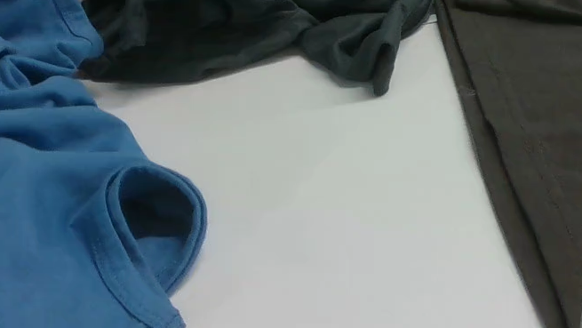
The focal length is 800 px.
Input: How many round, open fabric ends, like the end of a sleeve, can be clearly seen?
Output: There is one.
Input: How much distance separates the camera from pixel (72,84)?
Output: Around 453 mm.
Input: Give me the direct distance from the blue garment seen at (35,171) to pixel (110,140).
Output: Close to 51 mm.
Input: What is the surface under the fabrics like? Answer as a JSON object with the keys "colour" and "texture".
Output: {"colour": "white", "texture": "smooth"}
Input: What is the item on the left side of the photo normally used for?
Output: It looks like a piece of clothing, which is normally worn on the body.
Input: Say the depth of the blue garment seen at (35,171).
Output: I'd say 367 mm.
